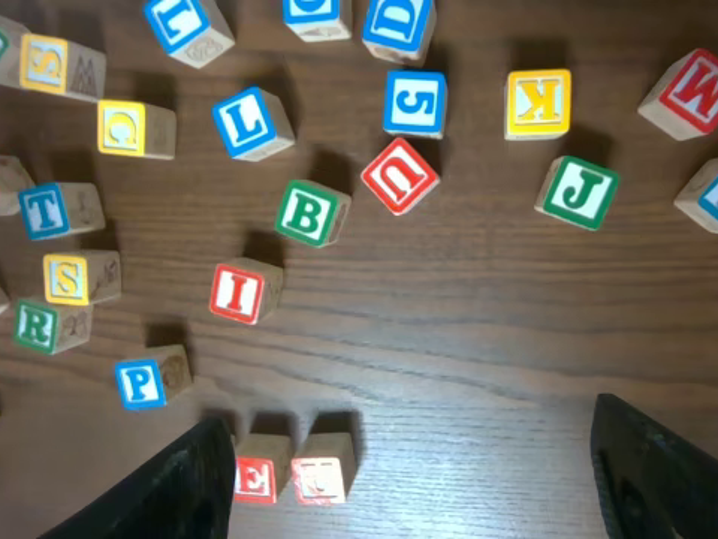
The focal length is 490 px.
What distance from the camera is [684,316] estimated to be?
0.842ft

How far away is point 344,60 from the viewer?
28.0 centimetres

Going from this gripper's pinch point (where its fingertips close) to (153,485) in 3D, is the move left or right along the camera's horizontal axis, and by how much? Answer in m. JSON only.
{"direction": "left", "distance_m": 0.037}

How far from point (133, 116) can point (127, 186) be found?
5.7cm

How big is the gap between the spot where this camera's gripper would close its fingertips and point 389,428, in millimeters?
224

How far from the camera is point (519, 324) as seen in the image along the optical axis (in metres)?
0.279

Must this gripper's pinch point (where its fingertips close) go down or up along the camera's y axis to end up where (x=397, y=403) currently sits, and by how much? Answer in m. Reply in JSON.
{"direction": "down", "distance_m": 0.050}

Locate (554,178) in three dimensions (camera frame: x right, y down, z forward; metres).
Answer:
(0.098, -0.045, 0.235)

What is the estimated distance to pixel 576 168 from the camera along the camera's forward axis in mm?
232

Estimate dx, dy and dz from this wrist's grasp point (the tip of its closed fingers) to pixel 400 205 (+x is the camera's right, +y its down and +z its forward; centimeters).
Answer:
(1.5, -6.8, 16.0)

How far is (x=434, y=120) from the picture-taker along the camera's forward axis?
245 mm

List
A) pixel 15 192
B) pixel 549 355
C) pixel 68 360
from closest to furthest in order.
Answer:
pixel 549 355, pixel 15 192, pixel 68 360

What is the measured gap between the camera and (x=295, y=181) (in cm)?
26.7

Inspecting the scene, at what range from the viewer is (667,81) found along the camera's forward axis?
0.221 meters

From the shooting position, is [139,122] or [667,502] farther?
[139,122]

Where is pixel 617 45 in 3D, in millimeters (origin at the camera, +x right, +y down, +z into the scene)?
(137, -119, 246)

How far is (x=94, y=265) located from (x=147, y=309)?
0.043 m

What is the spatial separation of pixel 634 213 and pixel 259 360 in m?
0.243

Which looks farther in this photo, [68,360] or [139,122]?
[68,360]

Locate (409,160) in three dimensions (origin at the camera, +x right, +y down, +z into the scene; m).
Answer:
(0.026, -0.056, 0.251)

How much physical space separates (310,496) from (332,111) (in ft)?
0.752

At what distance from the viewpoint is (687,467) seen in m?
0.062

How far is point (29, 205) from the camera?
309mm

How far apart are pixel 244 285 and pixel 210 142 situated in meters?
0.094

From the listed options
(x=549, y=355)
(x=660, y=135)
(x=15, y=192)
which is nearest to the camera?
(x=660, y=135)

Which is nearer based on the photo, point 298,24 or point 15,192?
point 298,24

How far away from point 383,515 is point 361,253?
17.3 centimetres
